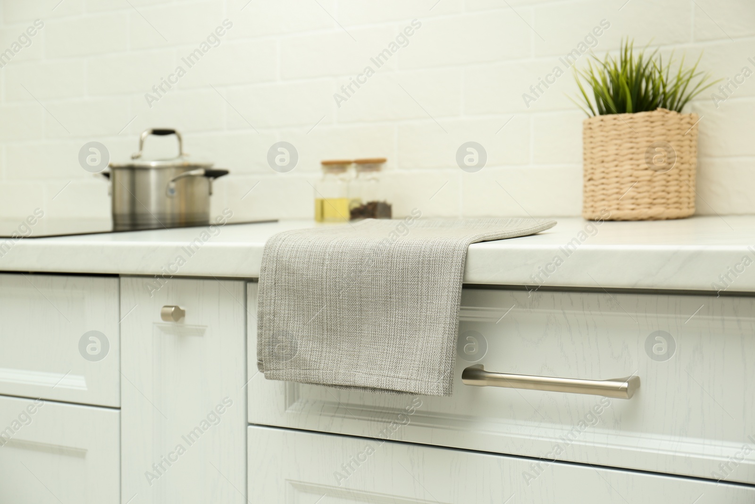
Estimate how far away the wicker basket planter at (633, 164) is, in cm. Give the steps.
Edge pixels: (583, 164), (696, 164)
True span: about 18.5 cm
Span in pixels = 696 - 583 = 113 px
Focal length: about 610 px
Distance from the camera = focal length * true span / span in pixels = 610 * 18.5 / 113 = 99.9 cm
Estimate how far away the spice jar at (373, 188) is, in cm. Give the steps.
Edge pixels: (370, 158), (370, 218)
True span: about 12.0 cm
Span in pixels = 218 - 158 = 60 px
Distance from the camera = focal length * true span / span in pixels = 610 * 12.0 / 60 = 122.0 cm
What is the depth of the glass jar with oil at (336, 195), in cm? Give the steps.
Edge pixels: (334, 160), (331, 222)
True span: about 12.7 cm
Span in pixels = sqrt((334 - 331)^2 + (222 - 160)^2) = 62 px
Distance from the camera = focal length * true span / span in pixels = 610 * 12.7 / 62 = 125.0 cm
